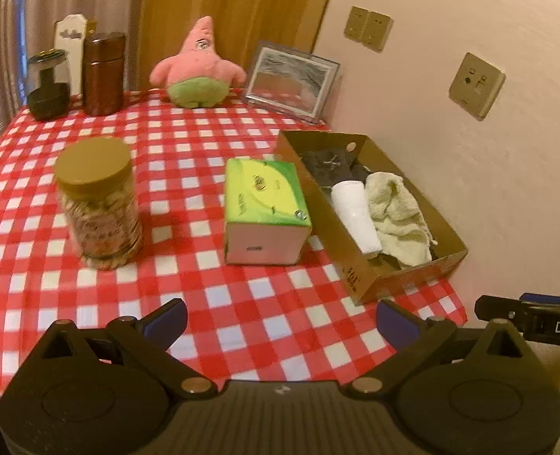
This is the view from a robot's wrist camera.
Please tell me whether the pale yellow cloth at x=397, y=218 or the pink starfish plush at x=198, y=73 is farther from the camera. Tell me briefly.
The pink starfish plush is the farther one.
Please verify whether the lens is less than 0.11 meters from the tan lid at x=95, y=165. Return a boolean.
False
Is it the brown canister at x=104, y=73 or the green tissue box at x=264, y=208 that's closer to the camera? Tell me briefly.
The green tissue box is nearer the lens.
